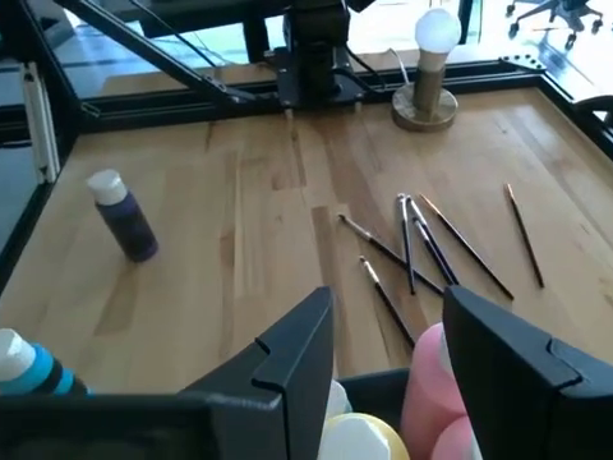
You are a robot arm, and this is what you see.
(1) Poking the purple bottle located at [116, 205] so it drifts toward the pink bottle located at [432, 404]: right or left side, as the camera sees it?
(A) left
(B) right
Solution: A
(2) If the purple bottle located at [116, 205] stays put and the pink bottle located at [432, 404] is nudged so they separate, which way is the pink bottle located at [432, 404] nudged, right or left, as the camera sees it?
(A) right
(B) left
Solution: A
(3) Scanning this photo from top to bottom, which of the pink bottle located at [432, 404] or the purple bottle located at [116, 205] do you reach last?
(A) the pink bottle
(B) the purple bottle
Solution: A
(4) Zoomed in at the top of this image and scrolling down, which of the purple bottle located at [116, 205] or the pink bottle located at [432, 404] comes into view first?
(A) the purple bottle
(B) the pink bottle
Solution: A
